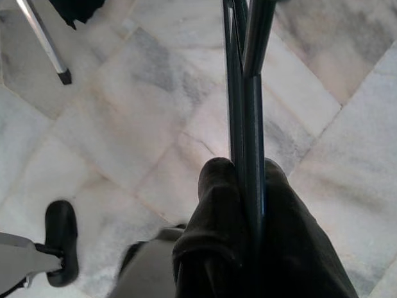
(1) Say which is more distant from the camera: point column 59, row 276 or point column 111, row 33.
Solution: point column 111, row 33
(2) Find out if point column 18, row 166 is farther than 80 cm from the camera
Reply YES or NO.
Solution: NO
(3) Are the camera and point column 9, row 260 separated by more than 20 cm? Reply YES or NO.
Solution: YES
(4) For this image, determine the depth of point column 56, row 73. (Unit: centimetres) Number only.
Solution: 66.5
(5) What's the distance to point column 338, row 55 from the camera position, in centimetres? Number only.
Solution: 69.7
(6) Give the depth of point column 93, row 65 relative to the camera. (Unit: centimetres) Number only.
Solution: 67.1
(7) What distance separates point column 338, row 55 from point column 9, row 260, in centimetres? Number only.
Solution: 84.5
